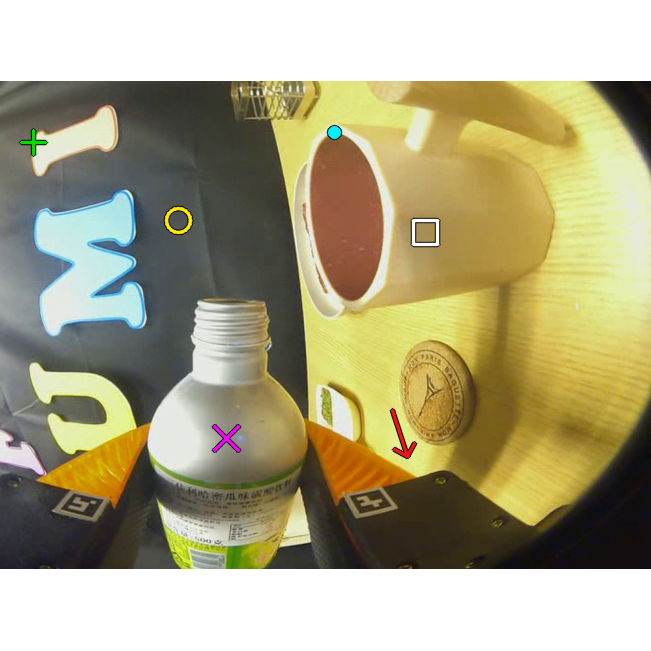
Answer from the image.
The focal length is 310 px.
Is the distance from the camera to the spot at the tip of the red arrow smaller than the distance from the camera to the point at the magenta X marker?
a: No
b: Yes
a

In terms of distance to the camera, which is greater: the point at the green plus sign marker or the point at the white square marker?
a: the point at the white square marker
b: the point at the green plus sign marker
b

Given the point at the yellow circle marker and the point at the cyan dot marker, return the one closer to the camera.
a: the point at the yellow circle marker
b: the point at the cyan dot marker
b

